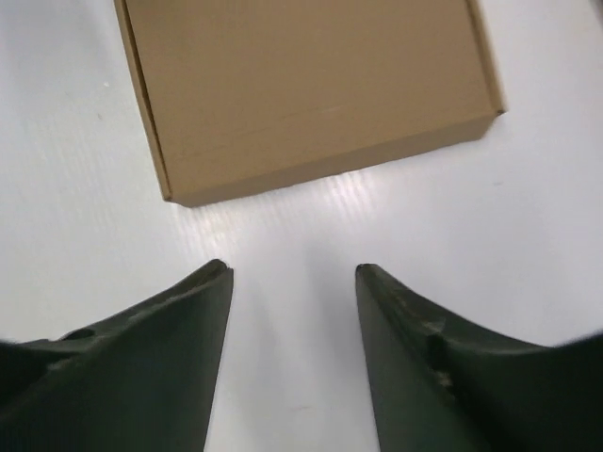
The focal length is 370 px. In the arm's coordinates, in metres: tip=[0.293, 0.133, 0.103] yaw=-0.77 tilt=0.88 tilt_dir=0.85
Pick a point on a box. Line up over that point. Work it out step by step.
Box: pixel (265, 94)
Spot straight below the gripper: (303, 253)
Gap right in the image ≈ -0.020 m
Gap up in the image ≈ 0.093 m
Image right, in the arm's axes = (cos(yaw), sin(yaw)) = (cos(-0.77), sin(-0.77)) = (0.718, -0.696)
Image up, in the arm's axes = (-sin(yaw), cos(yaw)) = (0.696, 0.718)
Move = gap right × image right + gap up × image up = -0.020 × (0.718, -0.696) + 0.093 × (0.696, 0.718) = (0.050, 0.081) m
Target = tip + move = (0.293, 0.133) + (0.050, 0.081) = (0.343, 0.214) m
Distance to move = √(0.050² + 0.081²) = 0.095 m
Lined up before moving (within 0.02 m)? 0.095 ≥ 0.02, so no
